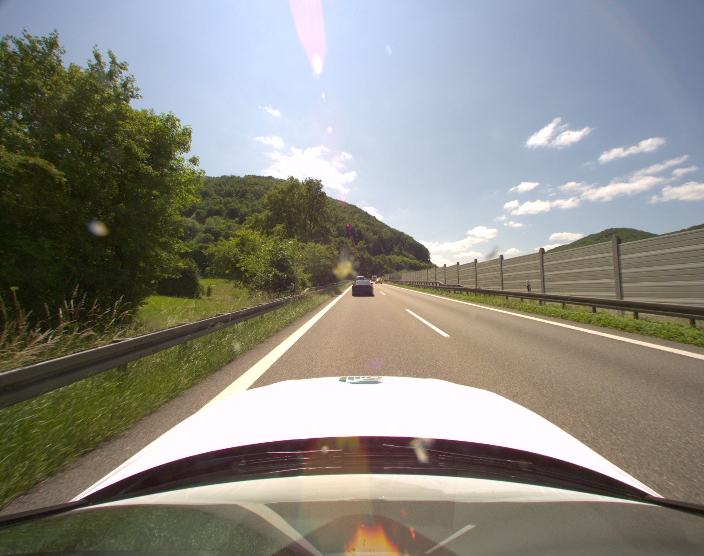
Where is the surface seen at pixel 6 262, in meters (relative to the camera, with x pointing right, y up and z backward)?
(-8.62, 0.33, -6.47)

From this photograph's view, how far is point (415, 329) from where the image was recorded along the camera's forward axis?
305 inches

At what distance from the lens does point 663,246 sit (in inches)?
328

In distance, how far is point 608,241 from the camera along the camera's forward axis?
33.2 ft

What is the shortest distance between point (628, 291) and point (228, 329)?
13.2 metres

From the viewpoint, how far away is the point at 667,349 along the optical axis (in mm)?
5251

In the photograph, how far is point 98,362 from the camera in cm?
305

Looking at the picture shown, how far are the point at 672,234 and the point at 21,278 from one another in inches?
723

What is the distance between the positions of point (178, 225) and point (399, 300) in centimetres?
1314

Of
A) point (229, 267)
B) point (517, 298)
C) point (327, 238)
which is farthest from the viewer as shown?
point (327, 238)

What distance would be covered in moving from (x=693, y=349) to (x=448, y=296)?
1559cm

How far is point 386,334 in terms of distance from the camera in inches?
280

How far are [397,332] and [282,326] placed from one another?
3.51 meters

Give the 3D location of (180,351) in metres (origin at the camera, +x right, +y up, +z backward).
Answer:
(-3.11, -1.31, -4.65)

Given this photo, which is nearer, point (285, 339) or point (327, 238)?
point (285, 339)

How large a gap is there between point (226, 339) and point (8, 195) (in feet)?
22.2

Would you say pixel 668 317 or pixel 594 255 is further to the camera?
pixel 594 255

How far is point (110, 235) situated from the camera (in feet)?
31.9

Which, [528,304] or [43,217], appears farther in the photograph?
[528,304]

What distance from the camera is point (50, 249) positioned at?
7.39 metres

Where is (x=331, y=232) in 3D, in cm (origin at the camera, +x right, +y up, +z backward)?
(-318, 542, -3304)

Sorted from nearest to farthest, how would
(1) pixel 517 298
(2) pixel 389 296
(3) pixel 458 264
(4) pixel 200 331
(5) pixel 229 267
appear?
1. (4) pixel 200 331
2. (1) pixel 517 298
3. (5) pixel 229 267
4. (2) pixel 389 296
5. (3) pixel 458 264

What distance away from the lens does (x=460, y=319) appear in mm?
9379
